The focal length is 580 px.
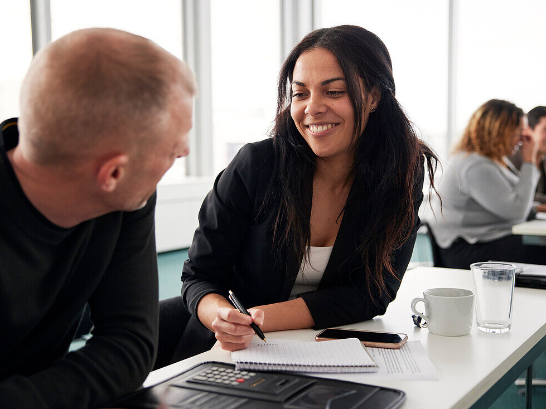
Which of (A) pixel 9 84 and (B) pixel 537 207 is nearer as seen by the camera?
(B) pixel 537 207

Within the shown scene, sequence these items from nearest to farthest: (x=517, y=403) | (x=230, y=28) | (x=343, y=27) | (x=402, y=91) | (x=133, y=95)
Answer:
(x=133, y=95), (x=343, y=27), (x=517, y=403), (x=230, y=28), (x=402, y=91)

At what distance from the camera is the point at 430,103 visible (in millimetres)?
7701

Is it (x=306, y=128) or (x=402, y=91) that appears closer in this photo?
(x=306, y=128)

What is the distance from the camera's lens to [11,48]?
14.9ft

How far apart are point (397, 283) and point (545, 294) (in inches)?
17.0

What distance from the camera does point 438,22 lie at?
7.45m

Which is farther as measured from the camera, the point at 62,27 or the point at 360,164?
the point at 62,27

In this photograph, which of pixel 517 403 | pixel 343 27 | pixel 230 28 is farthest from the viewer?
pixel 230 28

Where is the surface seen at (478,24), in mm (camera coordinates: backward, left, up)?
(-7289, -2556, 2248)

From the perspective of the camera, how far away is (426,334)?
4.19 feet

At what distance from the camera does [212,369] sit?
103 cm

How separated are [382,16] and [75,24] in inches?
166

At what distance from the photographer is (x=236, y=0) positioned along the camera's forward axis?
656 centimetres

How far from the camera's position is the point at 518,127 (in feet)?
11.4

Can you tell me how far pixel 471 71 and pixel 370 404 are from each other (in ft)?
23.9

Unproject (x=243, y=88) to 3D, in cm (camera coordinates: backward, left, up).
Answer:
(-680, 35, 136)

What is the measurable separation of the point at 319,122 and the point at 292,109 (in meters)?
0.10

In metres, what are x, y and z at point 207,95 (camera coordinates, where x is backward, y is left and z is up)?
(-6.24, 0.71, 1.18)

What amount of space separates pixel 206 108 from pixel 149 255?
17.4 feet

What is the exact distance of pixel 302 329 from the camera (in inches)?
52.8

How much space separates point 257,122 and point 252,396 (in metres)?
6.35

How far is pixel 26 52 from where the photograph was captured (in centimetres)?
459
